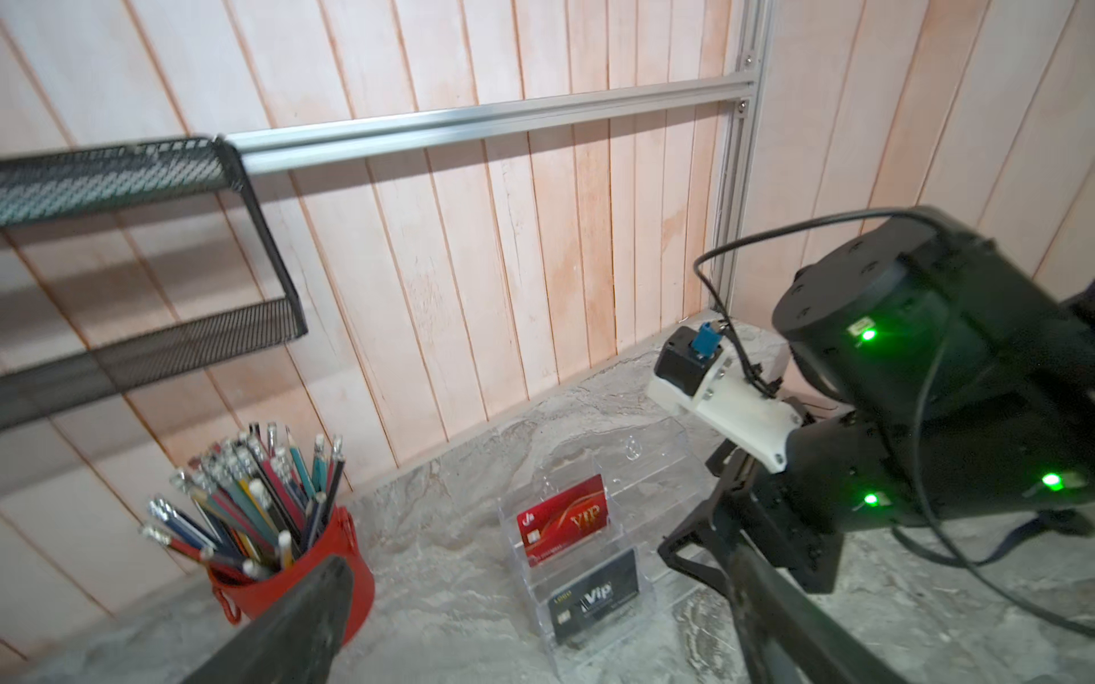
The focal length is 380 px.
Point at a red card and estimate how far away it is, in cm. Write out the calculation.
Position in the image: (564, 518)
Opposite edges: (523, 541), (605, 500)
Size in the image = sqrt((605 - 523)^2 + (541 - 500)^2) = 92 px
Actual size: about 8.2 cm
Depth = focal length * actual size / size in the image = 380 * 8.2 / 92 = 33.9 cm
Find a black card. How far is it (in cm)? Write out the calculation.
Position in the image: (595, 594)
Opposite edges: (552, 621), (636, 571)
Size in the image = sqrt((636 - 552)^2 + (621 - 571)^2) = 98 px
Actual size: about 8.2 cm
Depth = focal length * actual size / size in the image = 380 * 8.2 / 98 = 31.8 cm
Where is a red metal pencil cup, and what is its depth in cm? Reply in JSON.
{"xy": [252, 597], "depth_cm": 28.4}
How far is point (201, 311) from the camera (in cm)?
37.4
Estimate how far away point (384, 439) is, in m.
0.53
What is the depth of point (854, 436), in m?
0.18
